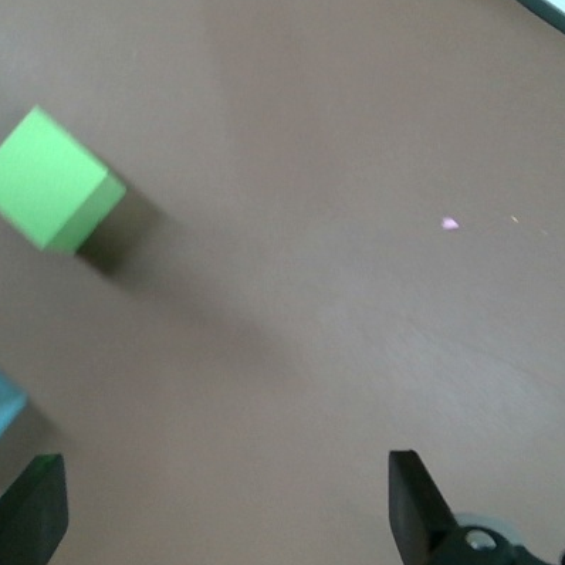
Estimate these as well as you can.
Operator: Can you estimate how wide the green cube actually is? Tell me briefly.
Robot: It's about 0.077 meters across.
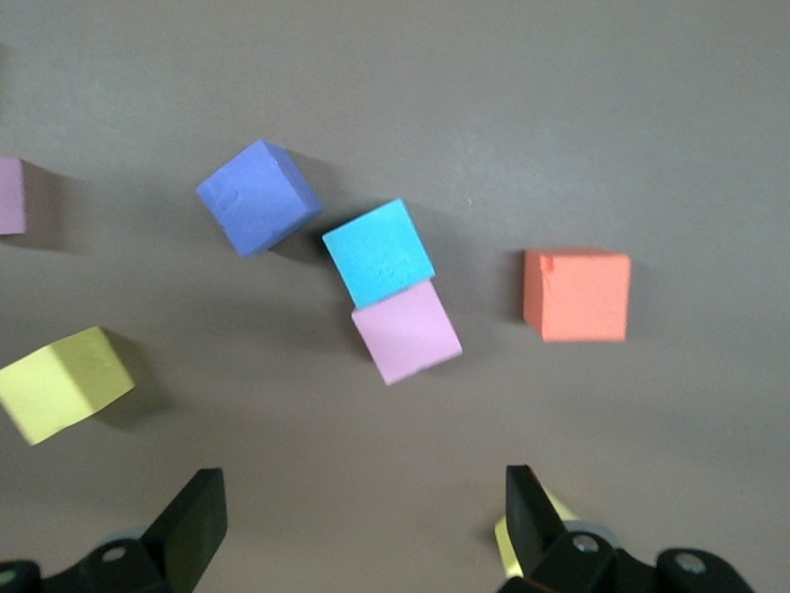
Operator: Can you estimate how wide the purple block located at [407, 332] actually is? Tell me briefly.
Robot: It's about 0.062 meters across.
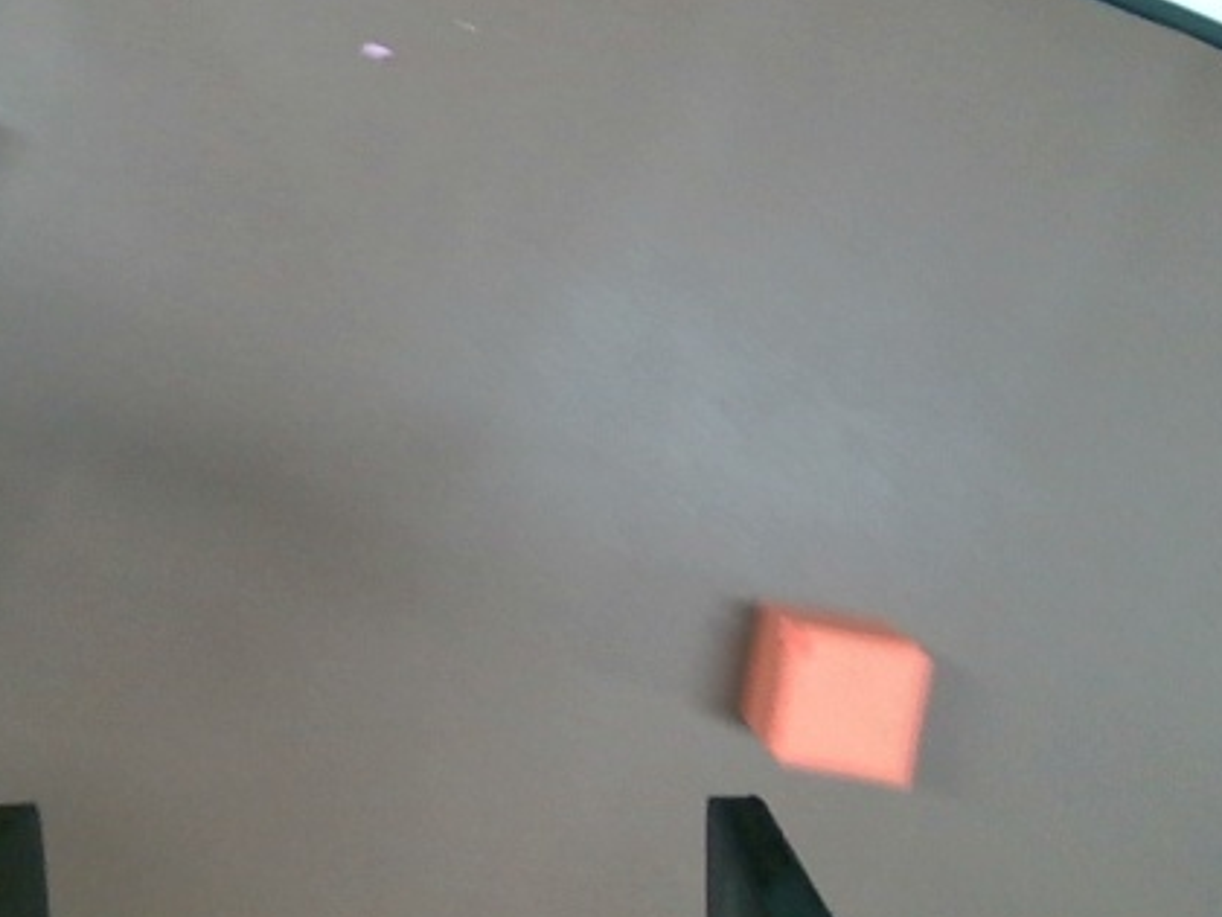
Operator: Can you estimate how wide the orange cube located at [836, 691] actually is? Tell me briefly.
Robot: It's about 0.081 meters across.
